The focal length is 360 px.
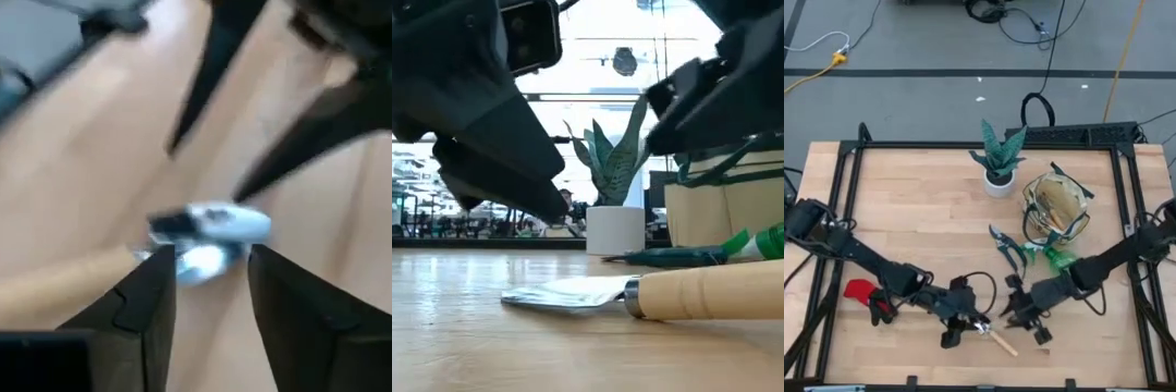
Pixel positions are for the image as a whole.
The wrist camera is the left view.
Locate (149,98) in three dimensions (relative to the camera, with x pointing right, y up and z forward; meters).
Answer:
(-0.034, 0.072, 0.260)

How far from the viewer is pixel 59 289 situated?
6.72 inches

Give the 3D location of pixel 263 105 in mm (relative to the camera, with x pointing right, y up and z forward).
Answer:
(50, 68, 266)

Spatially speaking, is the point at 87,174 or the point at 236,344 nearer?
the point at 236,344

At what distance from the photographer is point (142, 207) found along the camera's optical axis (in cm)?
20.3

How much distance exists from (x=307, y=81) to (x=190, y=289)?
0.20 metres

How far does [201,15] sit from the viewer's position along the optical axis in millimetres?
339

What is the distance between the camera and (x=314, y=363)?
0.217ft

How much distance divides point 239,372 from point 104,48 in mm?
262

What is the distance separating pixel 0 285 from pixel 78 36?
0.23 m

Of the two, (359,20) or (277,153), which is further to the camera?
(277,153)

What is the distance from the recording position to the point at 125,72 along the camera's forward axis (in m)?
0.28

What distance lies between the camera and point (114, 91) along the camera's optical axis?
262 mm

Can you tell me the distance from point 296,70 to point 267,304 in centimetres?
25.2

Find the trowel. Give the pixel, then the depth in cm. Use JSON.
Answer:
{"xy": [202, 231], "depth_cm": 16.8}

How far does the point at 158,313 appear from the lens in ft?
0.23

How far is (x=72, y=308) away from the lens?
0.545 feet
